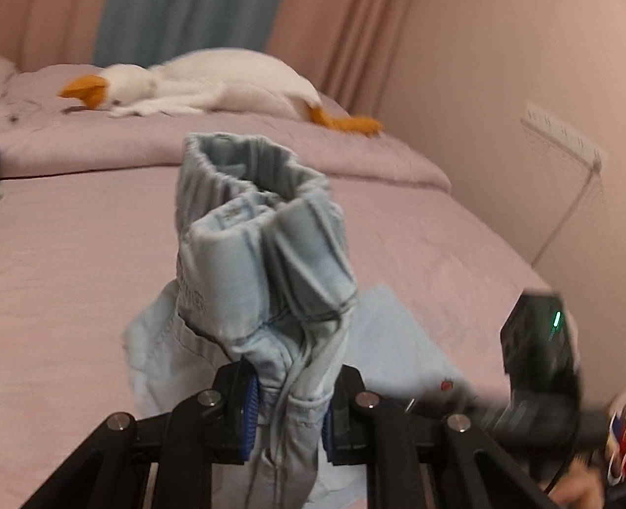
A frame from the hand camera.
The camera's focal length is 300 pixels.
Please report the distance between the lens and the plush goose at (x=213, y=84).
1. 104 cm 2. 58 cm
2. 58 cm
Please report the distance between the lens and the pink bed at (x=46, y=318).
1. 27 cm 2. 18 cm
2. 18 cm
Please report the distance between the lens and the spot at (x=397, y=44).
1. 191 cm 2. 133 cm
2. 133 cm
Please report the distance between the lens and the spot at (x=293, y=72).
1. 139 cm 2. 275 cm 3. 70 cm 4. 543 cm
3. 70 cm
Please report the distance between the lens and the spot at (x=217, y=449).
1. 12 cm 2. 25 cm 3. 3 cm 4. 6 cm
4. 6 cm
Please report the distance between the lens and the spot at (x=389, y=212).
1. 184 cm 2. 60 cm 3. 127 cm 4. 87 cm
2. 60 cm
